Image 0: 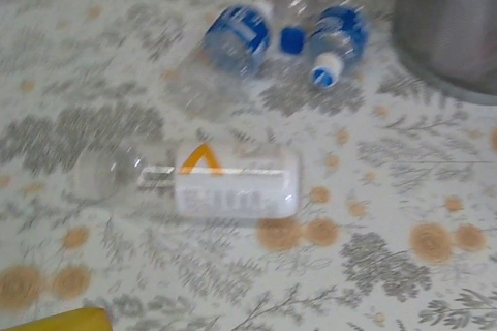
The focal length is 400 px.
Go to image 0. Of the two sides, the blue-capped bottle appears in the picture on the right.
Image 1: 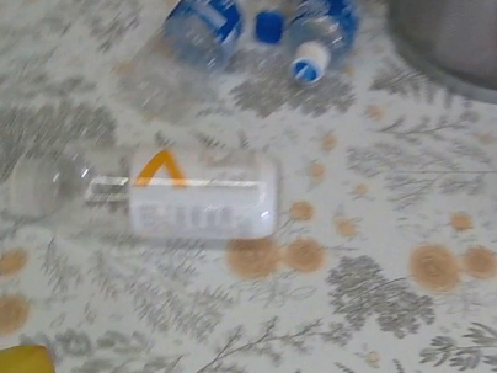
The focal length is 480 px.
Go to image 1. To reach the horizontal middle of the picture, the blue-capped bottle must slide left.
